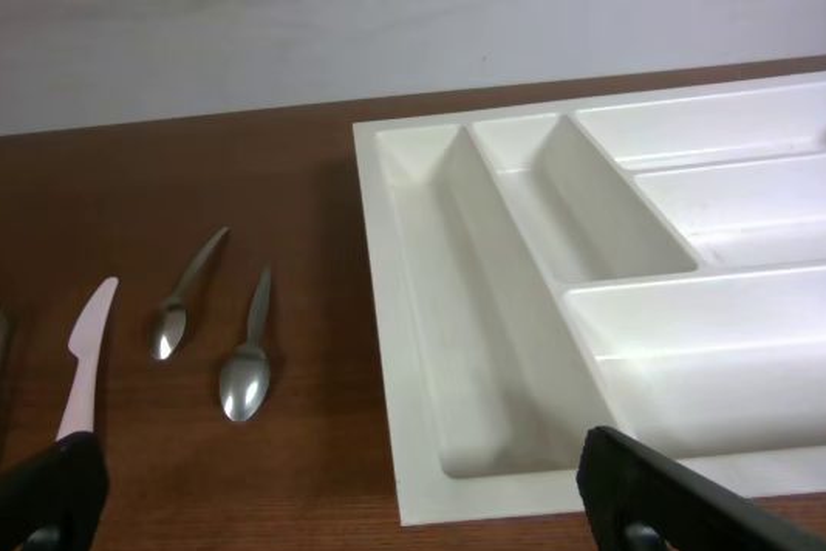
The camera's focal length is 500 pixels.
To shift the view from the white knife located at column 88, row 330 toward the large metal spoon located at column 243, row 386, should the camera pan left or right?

right

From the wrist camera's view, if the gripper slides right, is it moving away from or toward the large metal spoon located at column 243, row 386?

away from

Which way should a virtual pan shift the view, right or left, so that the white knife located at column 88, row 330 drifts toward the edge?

right

